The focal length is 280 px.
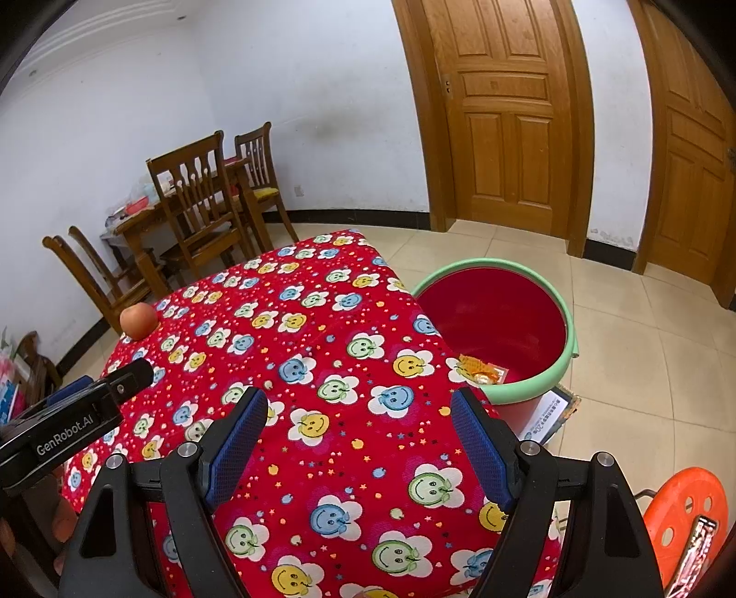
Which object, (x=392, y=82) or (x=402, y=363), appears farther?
(x=392, y=82)

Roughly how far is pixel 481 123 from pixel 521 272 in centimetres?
148.3

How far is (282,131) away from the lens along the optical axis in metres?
1.810

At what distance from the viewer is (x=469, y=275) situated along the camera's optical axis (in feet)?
1.389

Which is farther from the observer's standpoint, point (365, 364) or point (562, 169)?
point (562, 169)

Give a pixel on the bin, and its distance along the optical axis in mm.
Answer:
(568,331), 279 mm

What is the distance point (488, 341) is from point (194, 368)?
481 millimetres

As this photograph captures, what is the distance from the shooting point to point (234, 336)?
35.0 cm

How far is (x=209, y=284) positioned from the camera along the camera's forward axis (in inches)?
19.69

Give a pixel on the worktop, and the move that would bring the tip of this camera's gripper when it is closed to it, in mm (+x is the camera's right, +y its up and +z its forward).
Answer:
(321, 349), offset (-43, 0, 170)

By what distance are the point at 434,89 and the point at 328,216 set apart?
1.259m

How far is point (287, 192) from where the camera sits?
7.283 ft

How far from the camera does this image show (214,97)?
6.001 feet

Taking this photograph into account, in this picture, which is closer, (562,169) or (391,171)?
(562,169)

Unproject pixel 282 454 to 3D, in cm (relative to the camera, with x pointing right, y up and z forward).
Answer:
(-6.5, -11.5, 20.9)

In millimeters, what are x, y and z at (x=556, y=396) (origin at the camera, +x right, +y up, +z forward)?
(384, -162, 447)

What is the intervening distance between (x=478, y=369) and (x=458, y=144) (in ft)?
5.179

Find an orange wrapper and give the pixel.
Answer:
(481, 369)

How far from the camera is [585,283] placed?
1.076 m

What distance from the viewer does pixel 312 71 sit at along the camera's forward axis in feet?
4.459
